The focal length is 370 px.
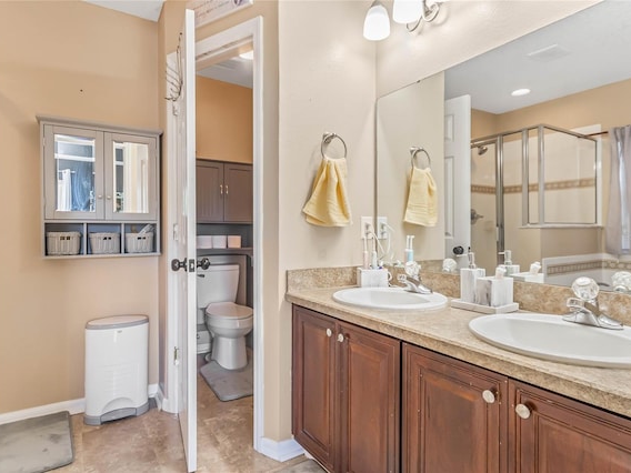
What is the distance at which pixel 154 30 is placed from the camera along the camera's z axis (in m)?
2.56

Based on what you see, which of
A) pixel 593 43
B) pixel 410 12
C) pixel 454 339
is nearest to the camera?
pixel 454 339

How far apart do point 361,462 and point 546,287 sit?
960 mm

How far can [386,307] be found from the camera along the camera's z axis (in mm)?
1448

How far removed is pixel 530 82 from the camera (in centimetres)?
145

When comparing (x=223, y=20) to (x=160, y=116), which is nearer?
(x=223, y=20)

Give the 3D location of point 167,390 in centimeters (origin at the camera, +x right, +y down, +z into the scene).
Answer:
(-96, 99, 236)

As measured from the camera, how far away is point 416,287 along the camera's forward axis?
1.75m

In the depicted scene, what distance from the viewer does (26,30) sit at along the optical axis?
216 centimetres

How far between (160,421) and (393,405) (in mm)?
1642

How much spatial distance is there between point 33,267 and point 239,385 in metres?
1.55

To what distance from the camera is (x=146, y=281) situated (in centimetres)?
254

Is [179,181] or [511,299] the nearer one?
[511,299]

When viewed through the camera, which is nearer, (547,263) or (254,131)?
(547,263)

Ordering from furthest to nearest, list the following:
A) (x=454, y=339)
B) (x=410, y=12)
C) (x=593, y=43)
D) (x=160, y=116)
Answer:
(x=160, y=116) > (x=410, y=12) > (x=593, y=43) > (x=454, y=339)

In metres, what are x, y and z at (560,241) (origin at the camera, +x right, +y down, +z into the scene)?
(0.90, 0.02, 1.37)

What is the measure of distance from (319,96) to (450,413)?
62.0 inches

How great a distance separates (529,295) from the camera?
4.64 feet

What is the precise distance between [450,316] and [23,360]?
7.99 ft

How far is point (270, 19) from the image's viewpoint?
184 cm

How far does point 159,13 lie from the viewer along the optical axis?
2469 millimetres

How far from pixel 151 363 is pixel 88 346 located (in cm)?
49

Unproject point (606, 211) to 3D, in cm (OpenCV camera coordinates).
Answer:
(97, -8, 125)
